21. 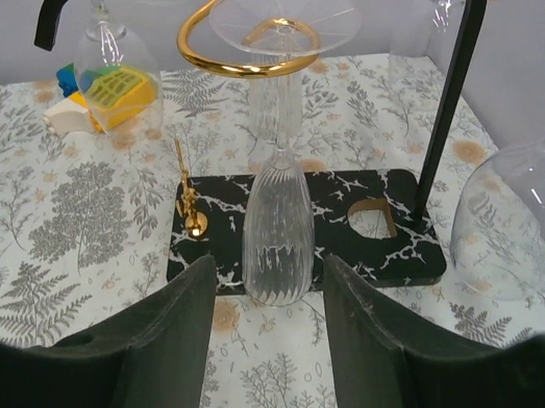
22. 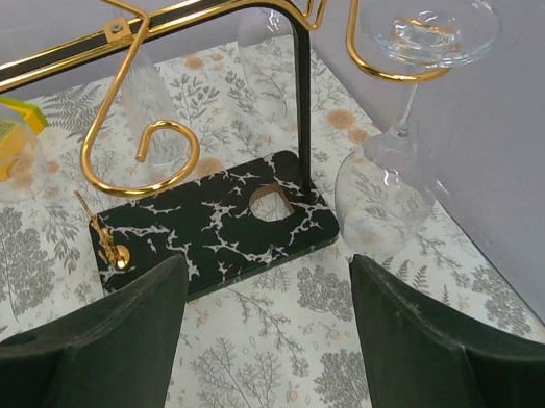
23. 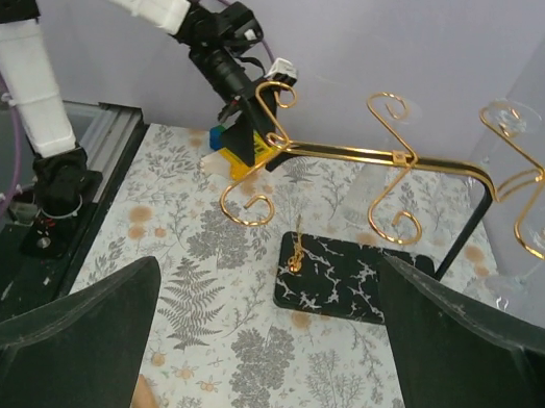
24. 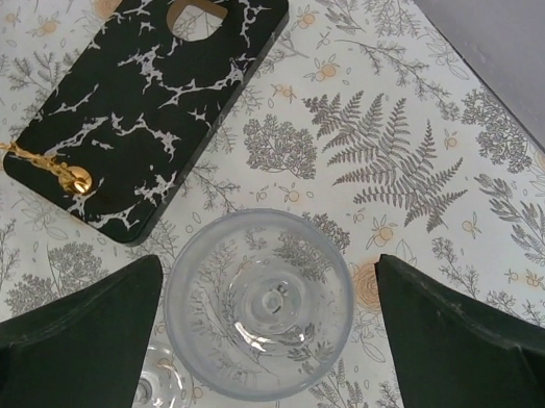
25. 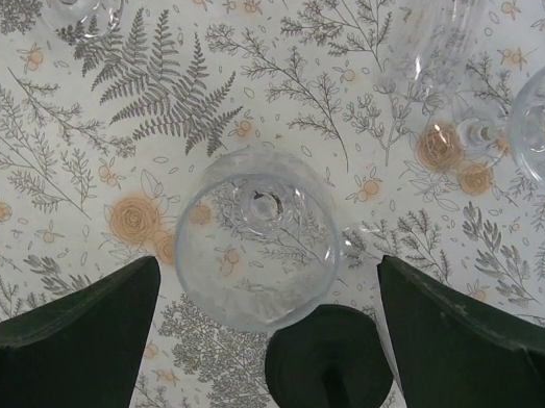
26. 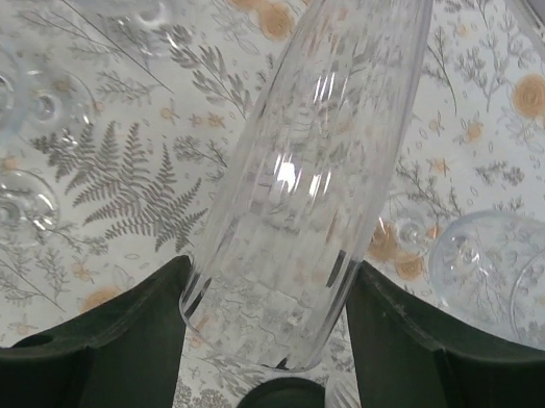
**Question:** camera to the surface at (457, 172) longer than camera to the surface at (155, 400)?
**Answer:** Yes.

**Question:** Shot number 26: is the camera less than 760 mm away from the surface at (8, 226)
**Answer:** Yes.

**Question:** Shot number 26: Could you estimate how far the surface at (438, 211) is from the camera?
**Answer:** About 399 mm.

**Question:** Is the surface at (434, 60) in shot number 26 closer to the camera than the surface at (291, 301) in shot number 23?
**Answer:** Yes.

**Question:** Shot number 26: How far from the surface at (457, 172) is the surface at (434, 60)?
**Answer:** About 108 mm.

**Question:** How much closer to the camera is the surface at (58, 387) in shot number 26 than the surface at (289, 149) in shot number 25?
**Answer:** 288 mm.

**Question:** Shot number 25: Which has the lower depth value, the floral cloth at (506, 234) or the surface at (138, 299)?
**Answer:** The surface at (138, 299).

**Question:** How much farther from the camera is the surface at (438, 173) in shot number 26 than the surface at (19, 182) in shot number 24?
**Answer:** 57 mm.

